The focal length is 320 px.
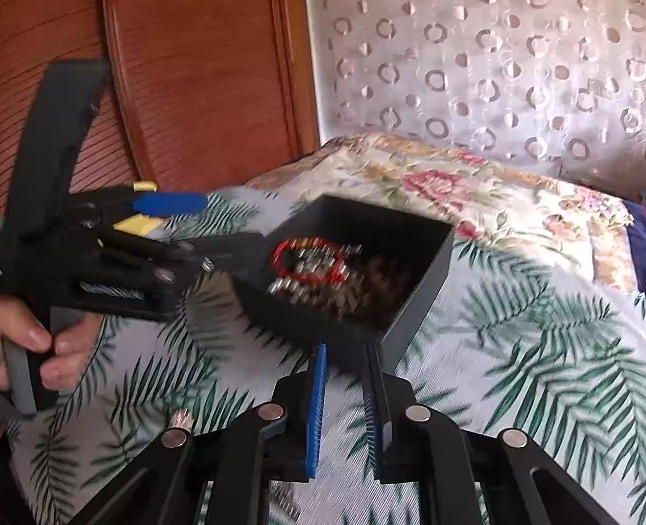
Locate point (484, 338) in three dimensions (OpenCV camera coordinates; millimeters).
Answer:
(121, 57, 209)

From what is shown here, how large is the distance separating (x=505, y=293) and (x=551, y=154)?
1880 millimetres

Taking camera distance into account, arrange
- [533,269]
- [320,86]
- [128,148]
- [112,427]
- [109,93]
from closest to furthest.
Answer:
[112,427], [533,269], [109,93], [128,148], [320,86]

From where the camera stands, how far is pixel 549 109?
1.32m

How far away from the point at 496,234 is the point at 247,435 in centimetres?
87.3

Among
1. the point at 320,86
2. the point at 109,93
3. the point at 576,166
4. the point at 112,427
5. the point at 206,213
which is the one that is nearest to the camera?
the point at 112,427

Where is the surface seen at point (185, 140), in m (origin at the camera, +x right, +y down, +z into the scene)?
(-0.457, -0.405, 0.915)

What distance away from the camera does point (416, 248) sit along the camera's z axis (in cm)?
25.5

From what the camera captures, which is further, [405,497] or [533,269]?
[533,269]

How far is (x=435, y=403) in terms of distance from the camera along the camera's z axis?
0.18m

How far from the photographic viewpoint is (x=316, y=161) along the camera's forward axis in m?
1.20

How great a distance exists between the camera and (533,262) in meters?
0.26

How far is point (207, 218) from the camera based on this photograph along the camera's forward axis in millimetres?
421

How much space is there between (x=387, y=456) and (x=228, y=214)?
39.8cm

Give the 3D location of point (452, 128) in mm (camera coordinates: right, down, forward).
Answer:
(824, -879, 1782)

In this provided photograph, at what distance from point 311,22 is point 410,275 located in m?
2.34

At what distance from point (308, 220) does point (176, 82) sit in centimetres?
87.5

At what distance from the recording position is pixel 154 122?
79.5cm

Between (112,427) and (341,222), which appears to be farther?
(341,222)

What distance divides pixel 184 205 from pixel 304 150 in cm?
131.0

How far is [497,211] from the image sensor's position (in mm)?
873

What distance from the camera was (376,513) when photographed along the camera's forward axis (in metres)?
0.13

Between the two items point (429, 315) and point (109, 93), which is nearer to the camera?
point (429, 315)
